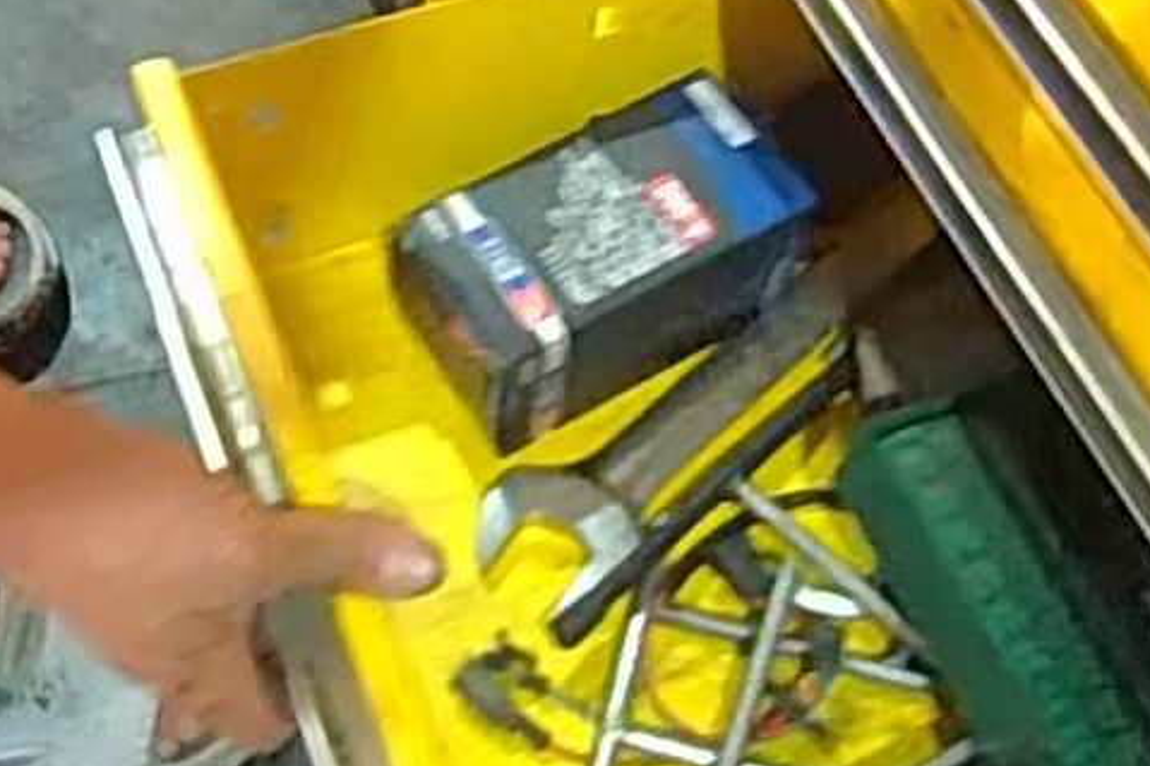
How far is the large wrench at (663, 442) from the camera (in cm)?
68.7
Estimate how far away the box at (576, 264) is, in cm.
69.1
